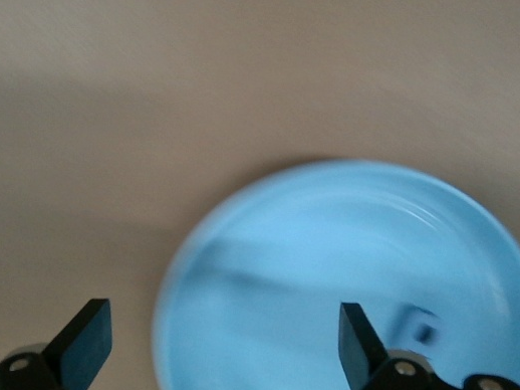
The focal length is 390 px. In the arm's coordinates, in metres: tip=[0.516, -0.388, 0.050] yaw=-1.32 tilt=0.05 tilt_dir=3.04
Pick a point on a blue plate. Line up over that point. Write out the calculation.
Blue plate: pixel (385, 238)
Where the gripper would land: (232, 276)
Gap right in the picture: about 0.082 m
Gap up in the picture: about 0.021 m
Picture right, in the arm's axes = (cos(yaw), sin(yaw)) = (cos(-1.32), sin(-1.32)) = (0.248, -0.969)
Picture up, in the arm's axes = (-sin(yaw), cos(yaw)) = (0.969, 0.248)
Move = gap right * picture right + gap up * picture up = 0.082 * (0.248, -0.969) + 0.021 * (0.969, 0.248) = (0.041, -0.074) m
Target = tip + move = (0.516, -0.388) + (0.041, -0.074) = (0.557, -0.462) m
Distance to move = sqrt(0.041^2 + (-0.074)^2) = 0.085 m
Lined up already (within 0.02 m)? 0.085 >= 0.02, so no
